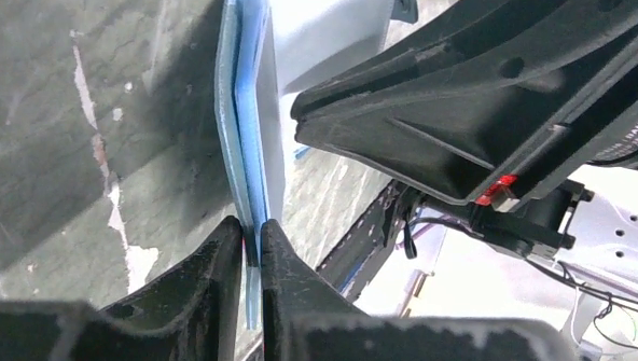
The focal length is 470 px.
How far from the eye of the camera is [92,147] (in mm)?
133

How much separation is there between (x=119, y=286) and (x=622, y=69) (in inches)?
7.44

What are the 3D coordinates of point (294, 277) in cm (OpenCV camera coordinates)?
(-0.5, 2.0, 9.5)

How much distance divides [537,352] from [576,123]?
0.565 feet

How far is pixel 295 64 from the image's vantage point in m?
0.198

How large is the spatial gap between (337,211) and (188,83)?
0.204 metres

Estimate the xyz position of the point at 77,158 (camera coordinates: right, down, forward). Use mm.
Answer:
(-71, -6, 129)

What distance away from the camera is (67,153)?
0.126m

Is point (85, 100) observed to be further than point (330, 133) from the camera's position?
No

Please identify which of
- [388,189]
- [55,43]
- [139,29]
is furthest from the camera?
[388,189]

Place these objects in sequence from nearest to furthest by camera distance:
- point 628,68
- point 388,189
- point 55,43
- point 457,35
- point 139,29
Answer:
point 55,43
point 139,29
point 628,68
point 457,35
point 388,189

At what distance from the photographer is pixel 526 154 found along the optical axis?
19.1 centimetres

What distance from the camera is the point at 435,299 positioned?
1070 mm

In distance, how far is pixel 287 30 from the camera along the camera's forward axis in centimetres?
18.5

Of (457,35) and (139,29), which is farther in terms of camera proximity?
(457,35)

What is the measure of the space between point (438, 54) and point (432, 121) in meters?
0.026

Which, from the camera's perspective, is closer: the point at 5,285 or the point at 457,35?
the point at 5,285

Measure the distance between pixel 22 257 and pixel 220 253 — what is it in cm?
6.3

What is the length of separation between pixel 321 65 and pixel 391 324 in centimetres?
19.0

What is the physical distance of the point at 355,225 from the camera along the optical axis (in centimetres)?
40.1

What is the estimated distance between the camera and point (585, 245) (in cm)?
43.8

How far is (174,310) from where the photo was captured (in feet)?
0.248

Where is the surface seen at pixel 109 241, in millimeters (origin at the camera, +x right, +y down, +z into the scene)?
(-72, 21, 153)
